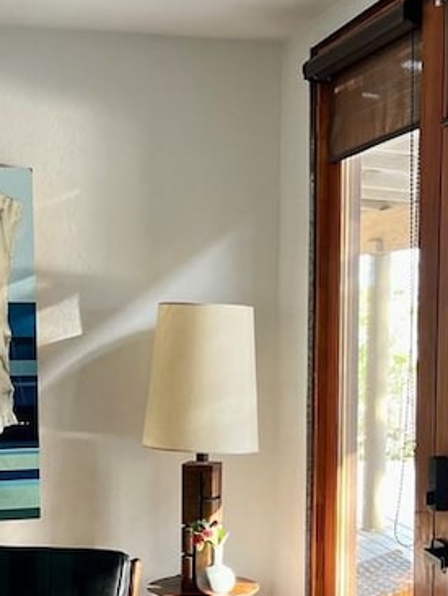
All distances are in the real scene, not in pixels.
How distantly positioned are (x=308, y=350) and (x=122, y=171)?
37.4 inches

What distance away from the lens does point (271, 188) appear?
419cm

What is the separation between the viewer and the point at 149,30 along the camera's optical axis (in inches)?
157

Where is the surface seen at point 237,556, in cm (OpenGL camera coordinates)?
(5, -98, -409)

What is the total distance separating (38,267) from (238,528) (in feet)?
4.02

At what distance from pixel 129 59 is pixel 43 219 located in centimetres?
66

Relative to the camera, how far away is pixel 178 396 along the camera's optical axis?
363cm

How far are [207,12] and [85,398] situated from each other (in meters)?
1.40

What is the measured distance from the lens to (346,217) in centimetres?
369

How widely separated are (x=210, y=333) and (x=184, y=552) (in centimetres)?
78

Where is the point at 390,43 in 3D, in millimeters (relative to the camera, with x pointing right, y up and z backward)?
(482, 733, -3281)

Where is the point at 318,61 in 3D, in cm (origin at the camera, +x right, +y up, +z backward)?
(31, 77, -369)

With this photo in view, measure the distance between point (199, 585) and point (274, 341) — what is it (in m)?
1.00

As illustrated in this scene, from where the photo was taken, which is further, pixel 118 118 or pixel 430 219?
pixel 118 118

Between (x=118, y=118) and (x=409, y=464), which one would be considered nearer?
(x=409, y=464)

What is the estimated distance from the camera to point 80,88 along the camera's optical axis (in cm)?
403

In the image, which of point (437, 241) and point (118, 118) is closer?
point (437, 241)

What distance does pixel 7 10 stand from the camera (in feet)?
12.3

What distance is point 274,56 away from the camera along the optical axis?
13.8 feet

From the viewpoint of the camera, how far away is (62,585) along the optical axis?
3516 millimetres

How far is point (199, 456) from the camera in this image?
3.80m
